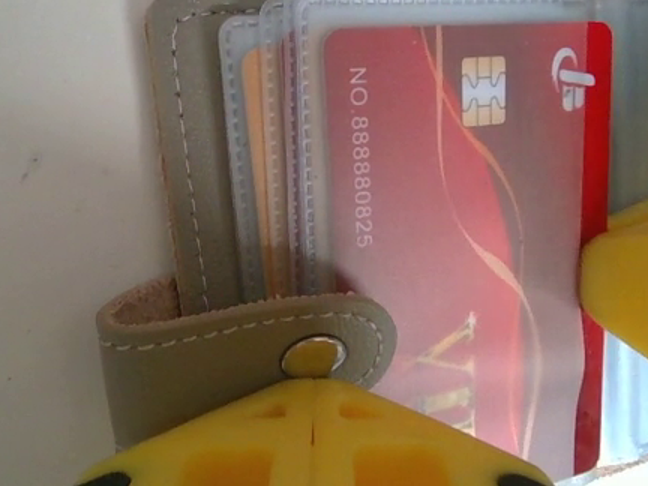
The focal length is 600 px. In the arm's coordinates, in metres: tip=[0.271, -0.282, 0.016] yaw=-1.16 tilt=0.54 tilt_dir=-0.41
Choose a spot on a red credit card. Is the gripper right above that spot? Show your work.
Red credit card: at (458, 234)
Spot straight below the gripper: (300, 394)
Offset right in the picture ≈ 0.023 m
Offset up in the picture ≈ 0.027 m
Picture right, in the arm's axes = (cos(yaw), sin(yaw)) = (cos(-1.16), sin(-1.16)) = (0.399, -0.917)
Picture up, in the arm's axes = (-sin(yaw), cos(yaw)) = (0.917, 0.399)
Move = offset right × picture right + offset up × picture up = 0.023 × (0.399, -0.917) + 0.027 × (0.917, 0.399) = (0.034, -0.010) m
Target = tip + move = (0.271, -0.282) + (0.034, -0.010) = (0.305, -0.292) m
Distance to move = √(0.034² + (-0.010)²) = 0.035 m
Lined up (within 0.02 m)? 0.035 ≥ 0.02, so no
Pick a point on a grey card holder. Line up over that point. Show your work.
Grey card holder: at (201, 219)
Spot straight below the gripper: (300, 394)
Offset right in the picture ≈ -0.017 m
Offset up in the picture ≈ 0.031 m
Picture right, in the arm's axes = (cos(yaw), sin(yaw)) = (cos(-1.16), sin(-1.16)) = (0.399, -0.917)
Picture up, in the arm's axes = (-sin(yaw), cos(yaw)) = (0.917, 0.399)
Move = offset right × picture right + offset up × picture up = -0.017 × (0.399, -0.917) + 0.031 × (0.917, 0.399) = (0.022, 0.028) m
Target = tip + move = (0.271, -0.282) + (0.022, 0.028) = (0.293, -0.254) m
Distance to move = √(0.022² + 0.028²) = 0.036 m
Lined up to begin with (within 0.02 m)? 0.036 ≥ 0.02, so no
